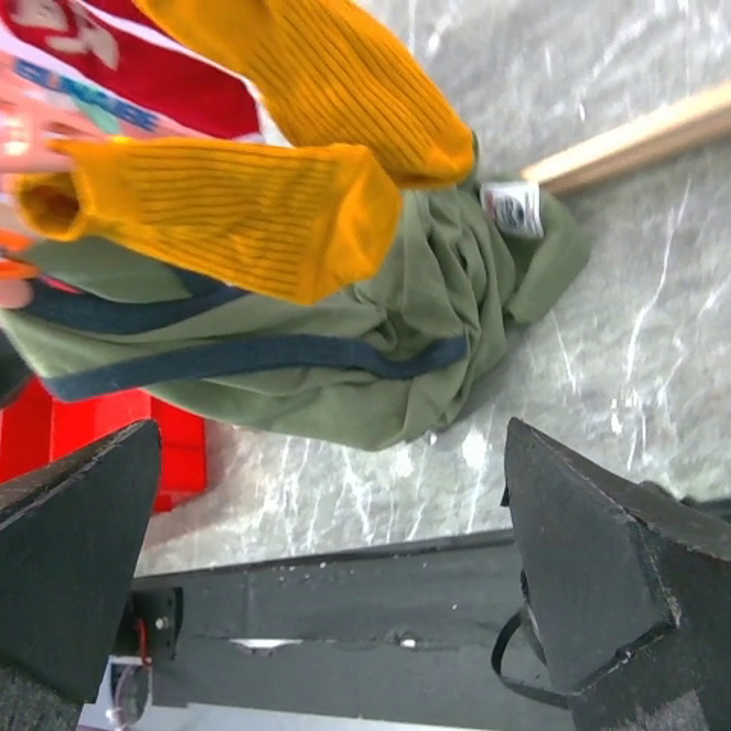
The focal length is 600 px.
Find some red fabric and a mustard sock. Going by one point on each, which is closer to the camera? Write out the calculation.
Red fabric: at (160, 79), depth: about 47.9 cm
Mustard sock: at (288, 224), depth: about 21.8 cm
Depths: 21.8 < 47.9
Answer: mustard sock
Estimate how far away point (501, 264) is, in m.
0.412
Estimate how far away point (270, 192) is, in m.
0.206
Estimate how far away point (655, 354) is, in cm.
36.3
